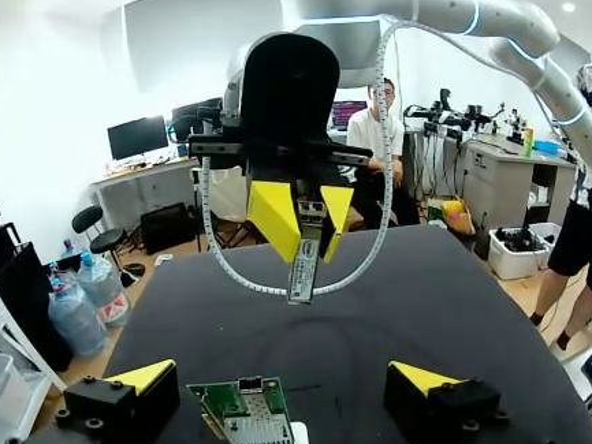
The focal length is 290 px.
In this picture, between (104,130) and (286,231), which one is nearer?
(286,231)

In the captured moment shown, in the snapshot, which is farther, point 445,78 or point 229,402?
point 445,78

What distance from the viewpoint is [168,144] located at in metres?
2.531

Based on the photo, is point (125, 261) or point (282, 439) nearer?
point (282, 439)

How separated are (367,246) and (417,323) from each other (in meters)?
0.229

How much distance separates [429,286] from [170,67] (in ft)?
9.775

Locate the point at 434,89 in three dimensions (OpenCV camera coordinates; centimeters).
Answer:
(143.0, -141.8, 252.7)

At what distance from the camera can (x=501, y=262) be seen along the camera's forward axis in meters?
1.479

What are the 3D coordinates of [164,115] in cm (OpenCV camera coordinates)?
(-131.1, -113.4, 259.5)

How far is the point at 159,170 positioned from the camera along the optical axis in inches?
83.62

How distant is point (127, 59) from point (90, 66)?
1.333 ft

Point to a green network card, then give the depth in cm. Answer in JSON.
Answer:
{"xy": [246, 413], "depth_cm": 17.1}

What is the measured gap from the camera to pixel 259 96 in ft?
0.614

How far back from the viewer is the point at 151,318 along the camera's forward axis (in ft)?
1.440

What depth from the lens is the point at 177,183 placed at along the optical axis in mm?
2876

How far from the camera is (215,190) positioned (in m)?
1.688

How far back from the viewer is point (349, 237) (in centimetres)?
63.1

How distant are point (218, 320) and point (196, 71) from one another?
2765 millimetres
